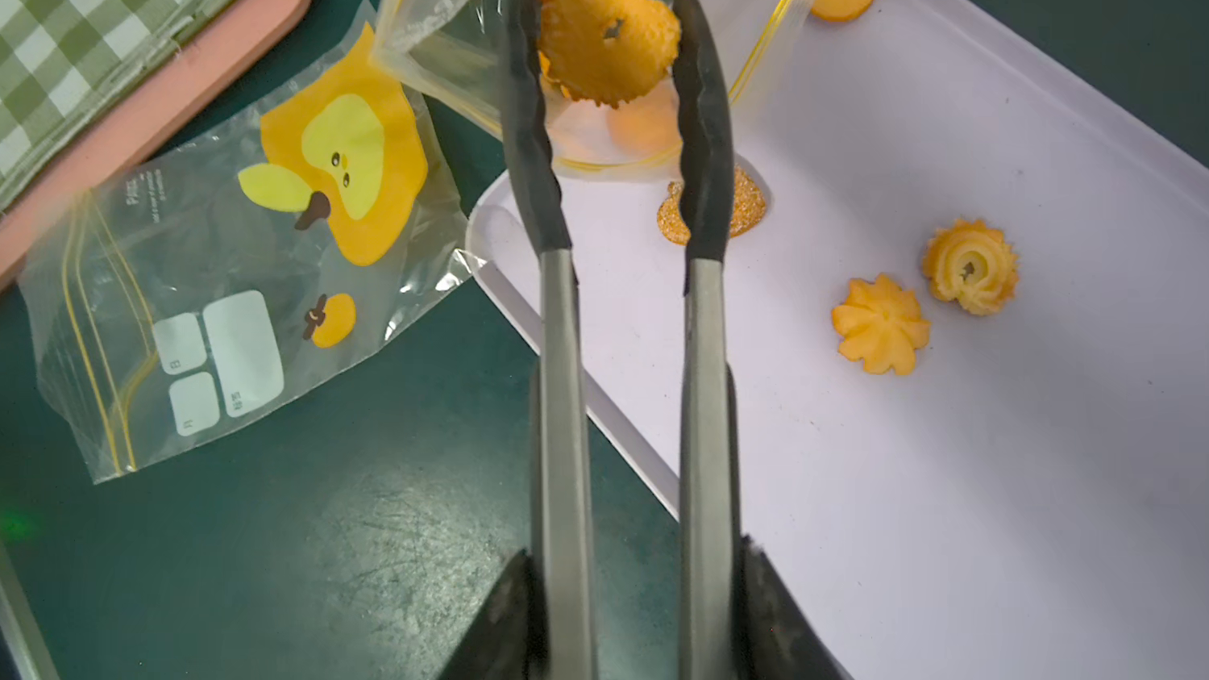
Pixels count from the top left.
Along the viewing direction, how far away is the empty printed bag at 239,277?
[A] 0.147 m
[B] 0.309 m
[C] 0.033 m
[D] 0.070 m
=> [B] 0.309 m
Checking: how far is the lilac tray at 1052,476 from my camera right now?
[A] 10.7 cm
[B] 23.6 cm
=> [B] 23.6 cm
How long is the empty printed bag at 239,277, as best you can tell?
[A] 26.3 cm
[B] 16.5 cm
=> [A] 26.3 cm
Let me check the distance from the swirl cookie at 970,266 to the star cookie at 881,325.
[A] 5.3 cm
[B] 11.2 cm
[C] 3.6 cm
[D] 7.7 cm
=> [A] 5.3 cm
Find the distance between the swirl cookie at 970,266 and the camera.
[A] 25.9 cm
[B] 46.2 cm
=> [A] 25.9 cm
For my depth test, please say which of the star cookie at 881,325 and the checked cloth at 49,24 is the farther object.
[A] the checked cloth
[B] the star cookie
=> [A] the checked cloth
